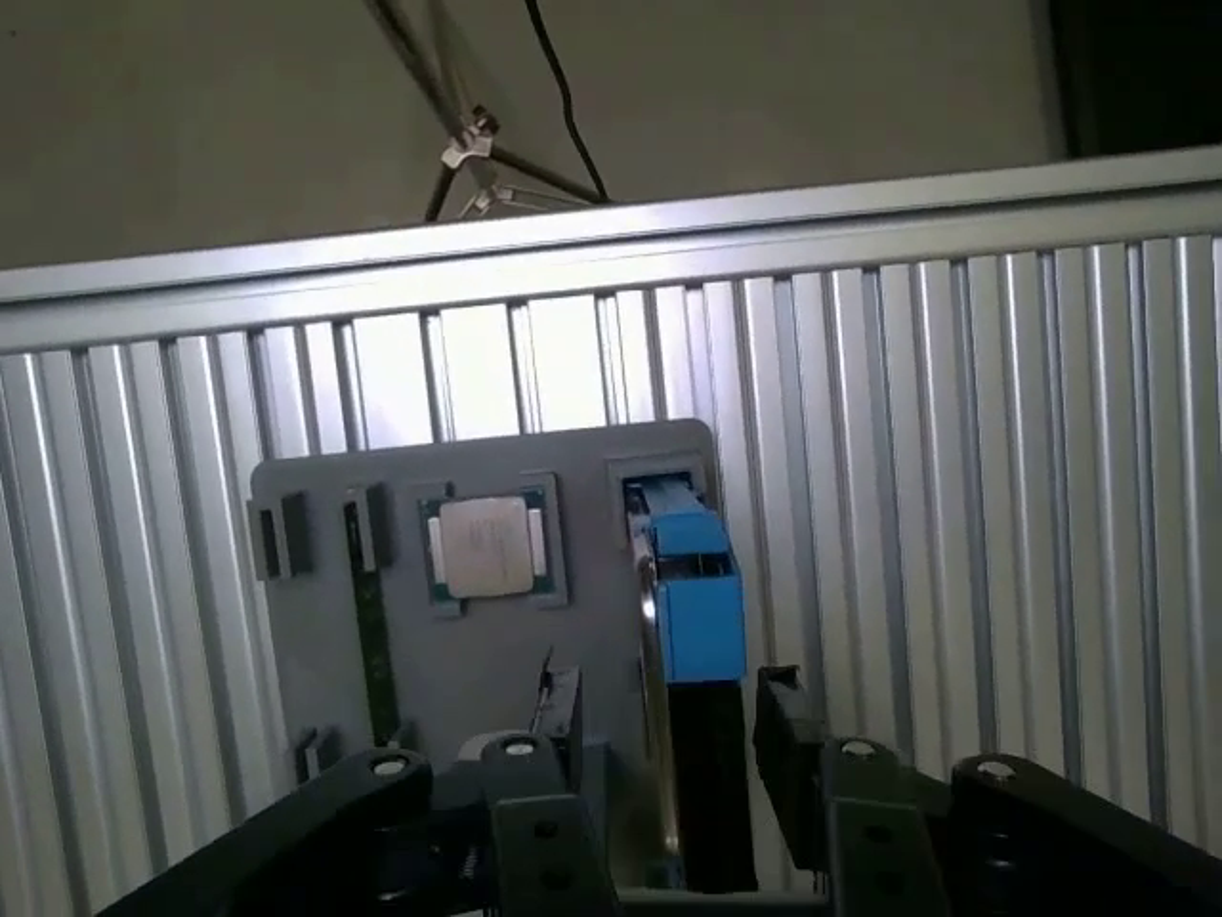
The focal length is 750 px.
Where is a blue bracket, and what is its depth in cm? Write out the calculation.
Pixel: (697, 593)
Edge pixels: (655, 586), (737, 570)
Apparent span = sqrt((737 - 655)^2 + (586 - 570)^2) = 84 px
True span ≈ 2.1 cm
Depth = focal length * true span / apparent span = 750 * 2.1 / 84 = 18.8 cm
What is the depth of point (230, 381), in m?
0.34
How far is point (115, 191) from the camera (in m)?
1.09
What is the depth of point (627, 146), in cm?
106.0
